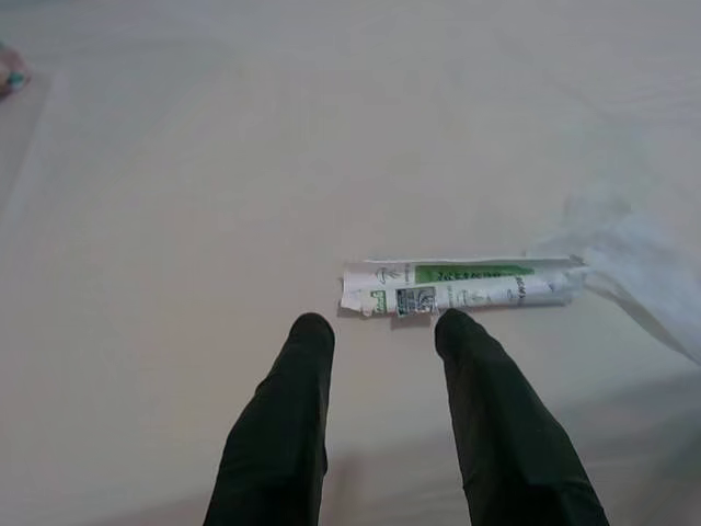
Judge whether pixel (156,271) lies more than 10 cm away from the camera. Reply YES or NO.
YES
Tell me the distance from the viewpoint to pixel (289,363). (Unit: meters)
About 0.081 m from the camera.
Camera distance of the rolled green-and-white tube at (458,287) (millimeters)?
269 mm.
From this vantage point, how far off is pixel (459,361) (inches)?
Depth: 3.4 in.
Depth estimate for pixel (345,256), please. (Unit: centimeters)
30.7 cm.
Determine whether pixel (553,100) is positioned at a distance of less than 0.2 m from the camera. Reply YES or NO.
NO
